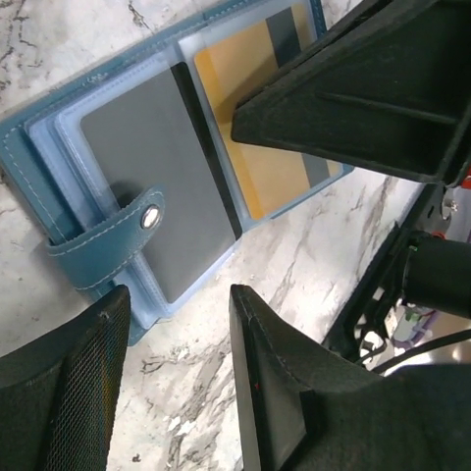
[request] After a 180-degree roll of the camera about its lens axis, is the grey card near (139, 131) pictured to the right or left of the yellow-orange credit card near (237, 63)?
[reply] right
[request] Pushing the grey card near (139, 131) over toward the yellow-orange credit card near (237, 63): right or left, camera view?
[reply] right
